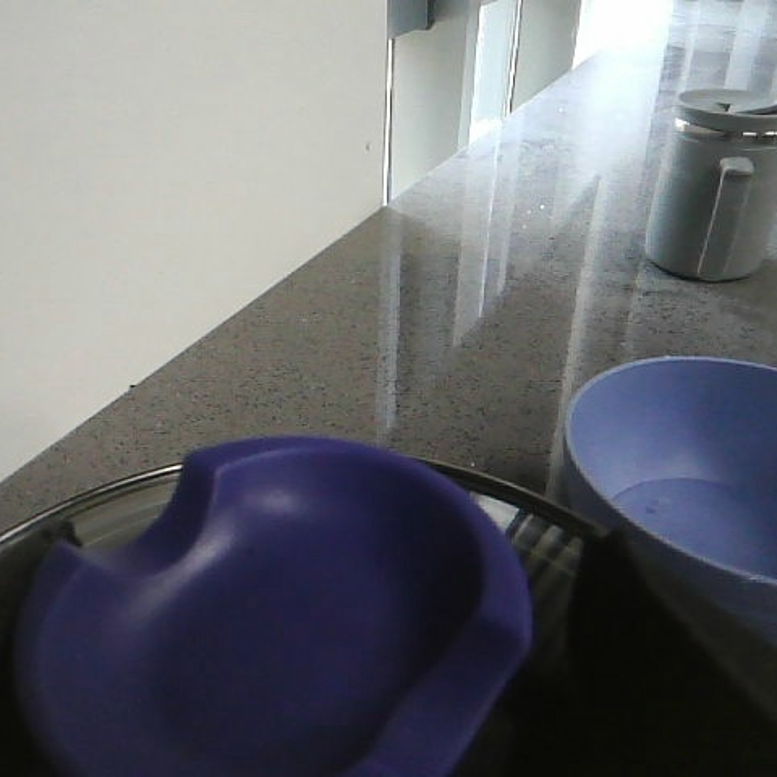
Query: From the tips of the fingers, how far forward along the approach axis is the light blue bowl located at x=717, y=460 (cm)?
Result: That'd be 25.2 cm.
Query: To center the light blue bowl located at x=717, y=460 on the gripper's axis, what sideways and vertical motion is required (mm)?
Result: Move 191 mm to the right and 115 mm down.
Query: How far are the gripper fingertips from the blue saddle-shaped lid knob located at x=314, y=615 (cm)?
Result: Distance is 1.5 cm.
